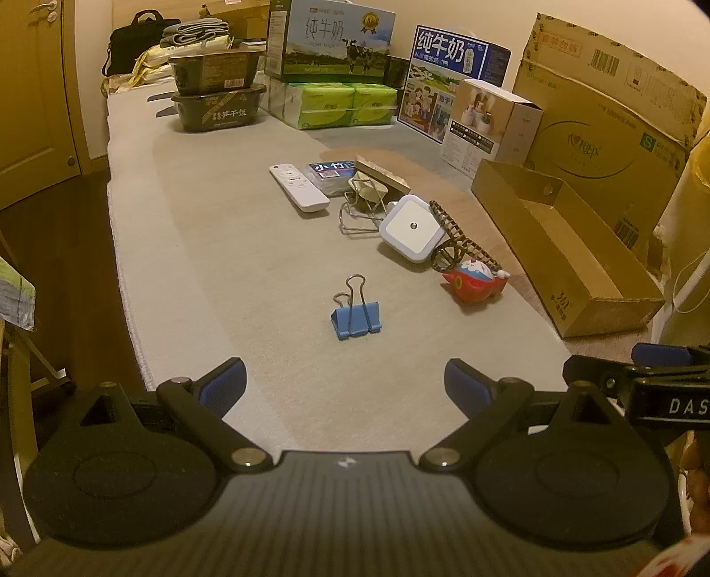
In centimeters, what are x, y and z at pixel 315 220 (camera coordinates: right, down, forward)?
(-3.9, -7.6, 41.0)

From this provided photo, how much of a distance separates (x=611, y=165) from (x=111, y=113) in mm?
1249

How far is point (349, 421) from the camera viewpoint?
23.3cm

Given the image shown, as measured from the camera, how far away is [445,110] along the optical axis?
67.3 cm

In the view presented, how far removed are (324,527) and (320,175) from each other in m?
0.44

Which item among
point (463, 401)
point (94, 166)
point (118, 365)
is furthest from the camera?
point (94, 166)

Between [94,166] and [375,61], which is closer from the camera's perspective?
[375,61]

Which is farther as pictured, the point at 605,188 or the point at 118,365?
the point at 118,365

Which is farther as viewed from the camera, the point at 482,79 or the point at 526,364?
the point at 482,79

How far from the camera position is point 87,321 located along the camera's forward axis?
2.576 feet

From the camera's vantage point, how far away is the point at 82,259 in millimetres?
947

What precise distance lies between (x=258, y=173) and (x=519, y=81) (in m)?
0.57

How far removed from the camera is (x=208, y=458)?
0.184 ft

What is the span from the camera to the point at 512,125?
1.639ft

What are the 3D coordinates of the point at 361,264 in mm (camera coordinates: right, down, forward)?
(16, -19, 364)

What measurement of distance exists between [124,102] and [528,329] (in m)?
1.18

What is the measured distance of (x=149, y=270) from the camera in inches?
12.14

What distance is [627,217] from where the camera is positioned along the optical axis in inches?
17.79

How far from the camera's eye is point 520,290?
377 millimetres

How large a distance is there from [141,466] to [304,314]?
9.93 inches

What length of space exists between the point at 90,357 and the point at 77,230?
68.7cm

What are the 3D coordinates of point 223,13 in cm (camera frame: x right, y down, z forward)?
(-54.5, -119.1, 103.4)

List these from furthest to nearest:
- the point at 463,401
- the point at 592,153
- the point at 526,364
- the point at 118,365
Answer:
the point at 118,365
the point at 592,153
the point at 526,364
the point at 463,401
